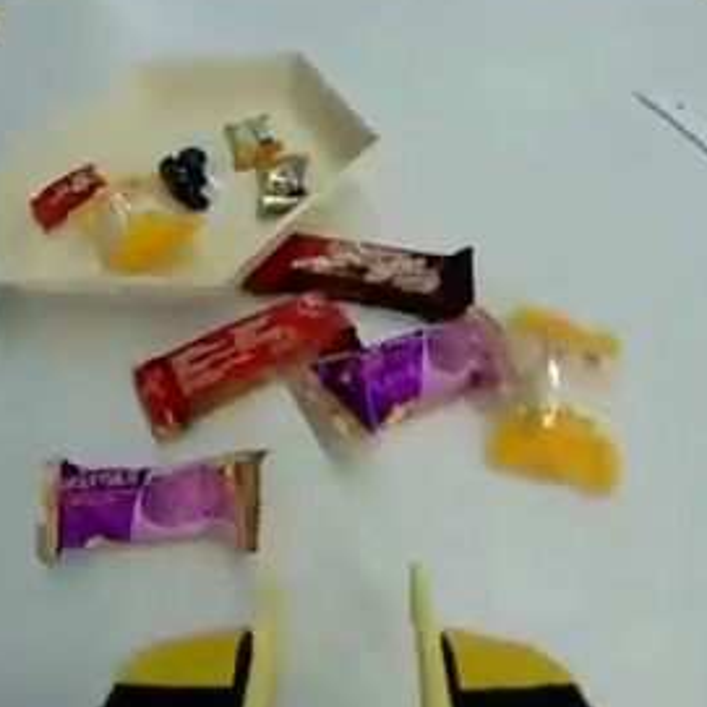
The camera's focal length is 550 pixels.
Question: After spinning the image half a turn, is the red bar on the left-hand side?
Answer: No

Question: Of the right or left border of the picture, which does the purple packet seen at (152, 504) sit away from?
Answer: Right

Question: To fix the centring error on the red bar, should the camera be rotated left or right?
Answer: Left

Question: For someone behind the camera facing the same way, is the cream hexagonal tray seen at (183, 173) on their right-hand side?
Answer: No

